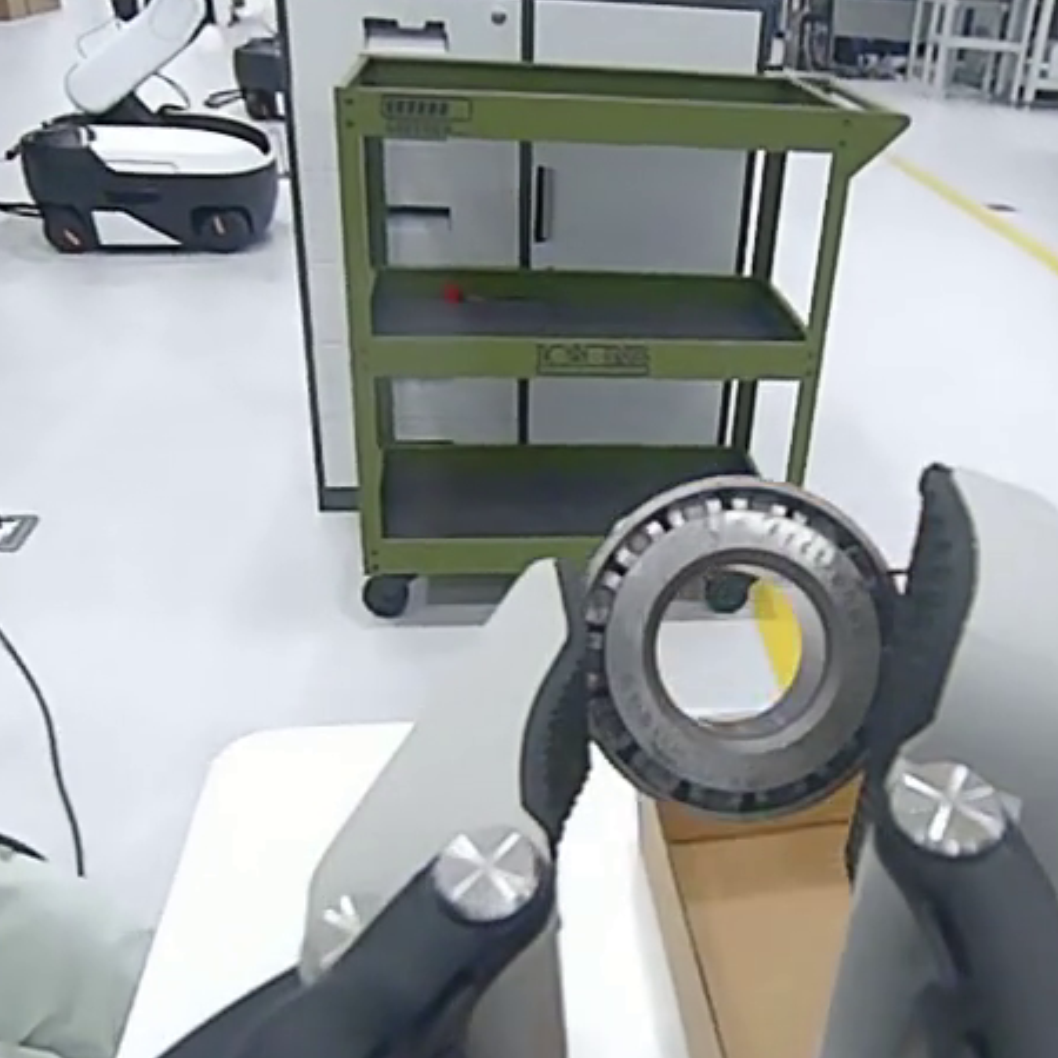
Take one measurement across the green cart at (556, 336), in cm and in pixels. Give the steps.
Actual size: about 63.5 cm
Endpoints: (351, 336), (824, 336)
Apparent size = 824 - 351 = 473 px
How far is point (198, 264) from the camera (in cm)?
312.3
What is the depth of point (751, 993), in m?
0.447
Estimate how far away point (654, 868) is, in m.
0.478
